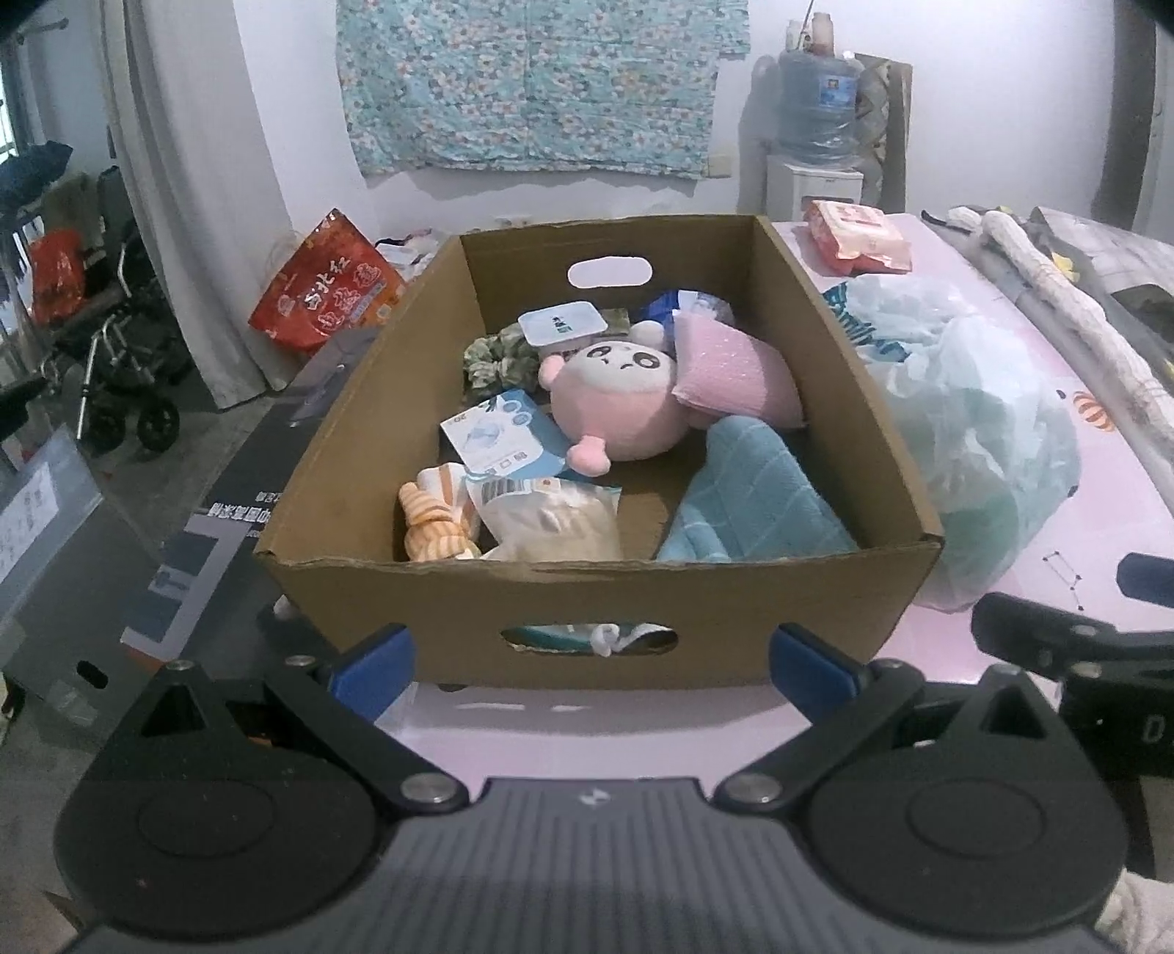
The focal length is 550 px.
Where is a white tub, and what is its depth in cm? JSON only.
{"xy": [562, 323], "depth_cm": 40.0}
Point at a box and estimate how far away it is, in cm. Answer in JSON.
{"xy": [588, 595], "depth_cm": 19.4}
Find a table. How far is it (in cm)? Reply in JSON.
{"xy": [588, 742], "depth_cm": 25.2}
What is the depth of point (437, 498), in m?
0.316
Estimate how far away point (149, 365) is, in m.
1.166
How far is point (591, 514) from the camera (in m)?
0.298
